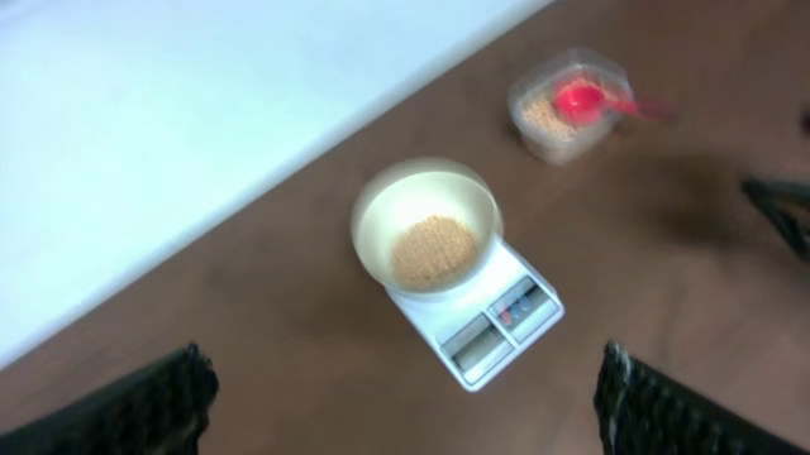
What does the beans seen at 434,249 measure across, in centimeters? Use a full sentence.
A grasp on the beans seen at 434,249 requires a jaw opening of about 11.5 cm.
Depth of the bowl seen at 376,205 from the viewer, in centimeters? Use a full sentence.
From the lens, the bowl seen at 376,205 is about 51.3 cm away.
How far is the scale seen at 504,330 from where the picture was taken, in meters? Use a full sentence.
The distance between the lens and the scale seen at 504,330 is 0.482 m.
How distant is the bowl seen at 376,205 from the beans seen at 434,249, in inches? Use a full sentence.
The beans seen at 434,249 and the bowl seen at 376,205 sit about 3.6 in from each other.
